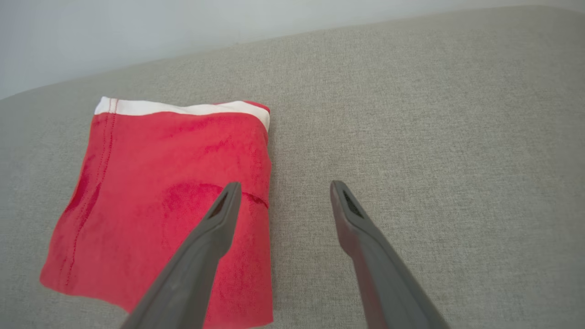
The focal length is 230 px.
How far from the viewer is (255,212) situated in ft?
0.490

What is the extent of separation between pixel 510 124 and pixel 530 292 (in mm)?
127

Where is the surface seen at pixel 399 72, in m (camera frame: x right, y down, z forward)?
(0.104, -0.107, 0.216)

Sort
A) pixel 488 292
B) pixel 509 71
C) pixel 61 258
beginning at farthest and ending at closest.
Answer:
pixel 509 71, pixel 61 258, pixel 488 292

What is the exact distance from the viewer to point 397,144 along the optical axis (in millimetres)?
183

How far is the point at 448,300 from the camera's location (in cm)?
13.9

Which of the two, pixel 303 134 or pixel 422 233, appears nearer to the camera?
pixel 422 233

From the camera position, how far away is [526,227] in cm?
14.5

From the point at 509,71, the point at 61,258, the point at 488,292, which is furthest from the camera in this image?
the point at 509,71

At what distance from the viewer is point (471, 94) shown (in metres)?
0.192

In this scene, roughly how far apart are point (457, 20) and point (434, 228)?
0.809 feet

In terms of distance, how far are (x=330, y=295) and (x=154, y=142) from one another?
17.0cm

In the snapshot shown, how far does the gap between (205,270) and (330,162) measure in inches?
5.37

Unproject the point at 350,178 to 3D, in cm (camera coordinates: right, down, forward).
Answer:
(4.6, -0.2, 17.8)

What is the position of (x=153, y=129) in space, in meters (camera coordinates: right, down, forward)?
(-0.109, -0.041, 0.173)

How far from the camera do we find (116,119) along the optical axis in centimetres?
18.0

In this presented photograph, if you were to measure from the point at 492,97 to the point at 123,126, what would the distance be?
31.4 cm

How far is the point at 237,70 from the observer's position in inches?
10.41

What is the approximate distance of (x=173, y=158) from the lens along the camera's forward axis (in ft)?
0.522

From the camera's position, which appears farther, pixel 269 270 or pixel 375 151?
pixel 375 151

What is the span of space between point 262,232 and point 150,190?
84mm

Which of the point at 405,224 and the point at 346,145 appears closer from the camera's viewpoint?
the point at 405,224

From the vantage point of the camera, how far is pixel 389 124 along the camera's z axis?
7.56 inches
